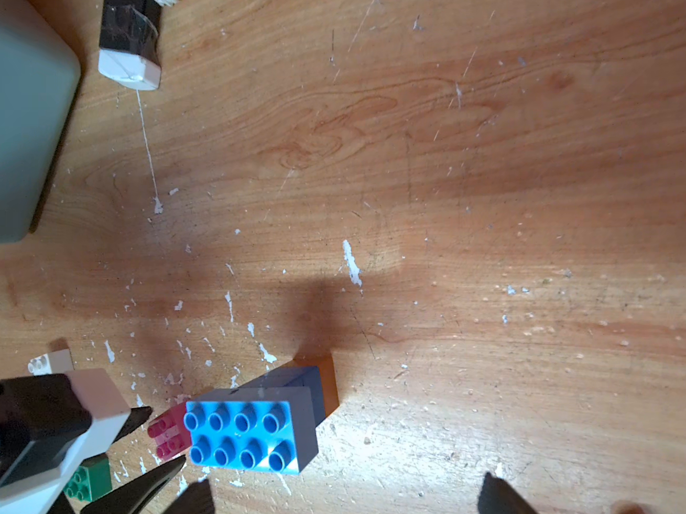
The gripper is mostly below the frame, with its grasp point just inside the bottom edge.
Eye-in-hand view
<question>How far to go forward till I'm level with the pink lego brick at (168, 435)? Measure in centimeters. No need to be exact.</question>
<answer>~12 cm</answer>
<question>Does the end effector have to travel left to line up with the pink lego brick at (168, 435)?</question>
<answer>Yes</answer>
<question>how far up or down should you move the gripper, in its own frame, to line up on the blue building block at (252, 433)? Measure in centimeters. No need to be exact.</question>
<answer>4 cm down</answer>
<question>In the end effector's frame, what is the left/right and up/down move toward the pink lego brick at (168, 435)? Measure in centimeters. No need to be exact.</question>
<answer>13 cm left; 11 cm down</answer>
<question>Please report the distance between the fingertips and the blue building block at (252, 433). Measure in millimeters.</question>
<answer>~84 mm</answer>
